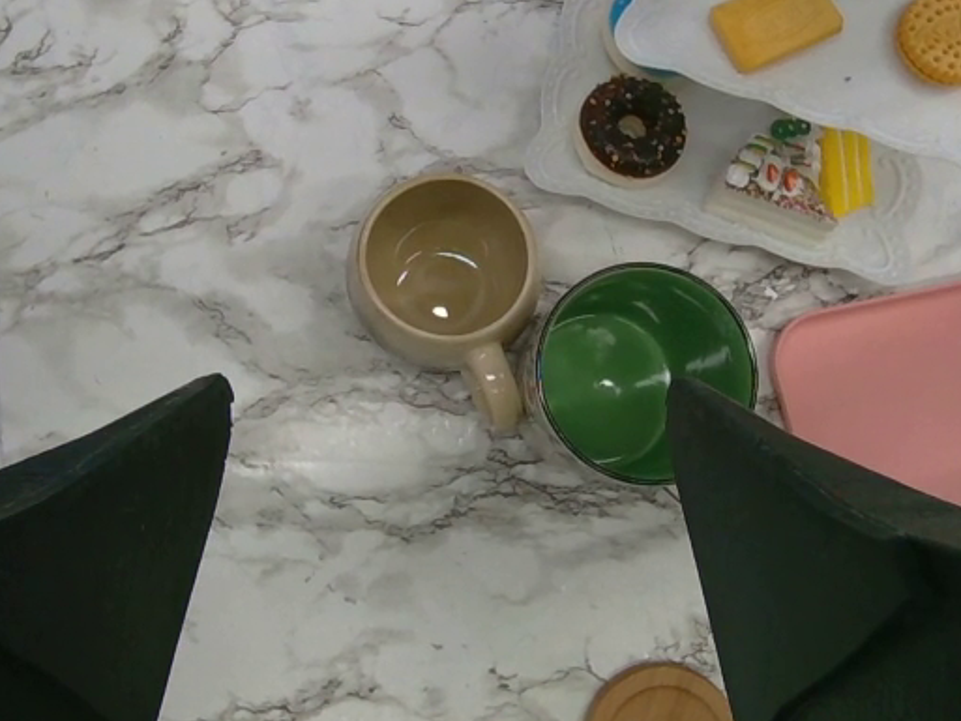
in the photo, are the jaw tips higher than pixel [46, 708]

yes

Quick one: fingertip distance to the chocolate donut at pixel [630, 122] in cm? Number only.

34.2

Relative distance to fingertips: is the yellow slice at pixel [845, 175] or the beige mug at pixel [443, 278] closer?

beige mug

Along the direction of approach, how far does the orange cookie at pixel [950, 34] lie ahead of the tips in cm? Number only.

23.5

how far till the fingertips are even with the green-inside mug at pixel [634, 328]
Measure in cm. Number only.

17.8

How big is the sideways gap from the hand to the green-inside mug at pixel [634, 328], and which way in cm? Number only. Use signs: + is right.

9.5

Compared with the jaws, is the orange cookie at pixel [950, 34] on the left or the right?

right

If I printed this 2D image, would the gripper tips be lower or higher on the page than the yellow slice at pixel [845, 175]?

lower

